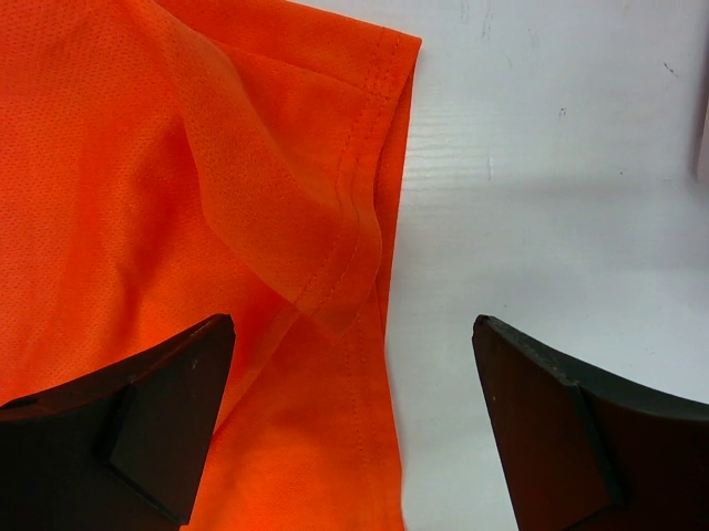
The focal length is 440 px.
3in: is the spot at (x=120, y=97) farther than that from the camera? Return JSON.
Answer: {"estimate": true}
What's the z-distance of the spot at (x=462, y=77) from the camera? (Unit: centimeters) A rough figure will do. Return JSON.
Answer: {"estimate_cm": 17}
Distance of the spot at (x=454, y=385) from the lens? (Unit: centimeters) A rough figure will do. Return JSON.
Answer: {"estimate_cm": 21}
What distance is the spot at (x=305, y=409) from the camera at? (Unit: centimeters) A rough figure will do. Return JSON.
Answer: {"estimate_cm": 19}
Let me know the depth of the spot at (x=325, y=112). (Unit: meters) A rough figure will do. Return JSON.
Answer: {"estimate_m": 0.16}
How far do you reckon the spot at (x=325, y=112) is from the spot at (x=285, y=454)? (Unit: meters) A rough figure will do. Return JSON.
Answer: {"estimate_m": 0.14}
